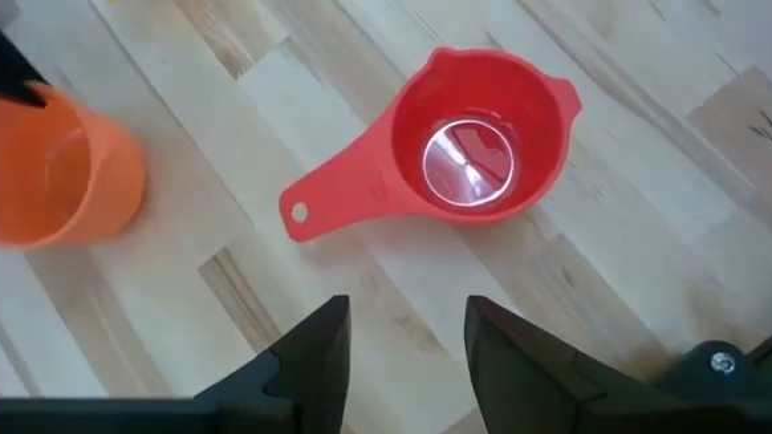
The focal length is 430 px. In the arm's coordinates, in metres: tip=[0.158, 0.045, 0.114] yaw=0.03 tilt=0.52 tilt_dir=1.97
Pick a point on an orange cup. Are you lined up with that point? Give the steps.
Orange cup: at (43, 167)
Going straight down, the gripper lands at: (436, 306)
Offset right in the picture ≈ -0.237 m
Offset up in the picture ≈ 0.084 m
Picture right, in the arm's axes = (cos(yaw), sin(yaw)) = (cos(0.03), sin(0.03)) = (1.000, 0.030)
Picture up, in the arm's axes = (-sin(yaw), cos(yaw)) = (-0.030, 1.000)
Move = offset right × picture right + offset up × picture up = -0.237 × (1.000, 0.030) + 0.084 × (-0.030, 1.000) = (-0.240, 0.077) m
Target = tip + move = (0.158, 0.045) + (-0.240, 0.077) = (-0.082, 0.122) m
Length of the move = √((-0.240)² + 0.077²) = 0.252 m
Lined up (within 0.02 m)? 0.252 ≥ 0.02, so no
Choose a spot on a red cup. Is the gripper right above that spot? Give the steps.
Red cup: at (456, 159)
Going straight down, the gripper lands at: (436, 306)
Offset right in the picture ≈ 0.013 m
Offset up in the picture ≈ 0.079 m
Picture right, in the arm's axes = (cos(yaw), sin(yaw)) = (cos(0.03), sin(0.03)) = (1.000, 0.030)
Picture up, in the arm's axes = (-sin(yaw), cos(yaw)) = (-0.030, 1.000)
Move = offset right × picture right + offset up × picture up = 0.013 × (1.000, 0.030) + 0.079 × (-0.030, 1.000) = (0.011, 0.079) m
Target = tip + move = (0.158, 0.045) + (0.011, 0.079) = (0.169, 0.124) m
Length of the move = √(0.011² + 0.079²) = 0.080 m
Lined up (within 0.02 m)? 0.080 ≥ 0.02, so no
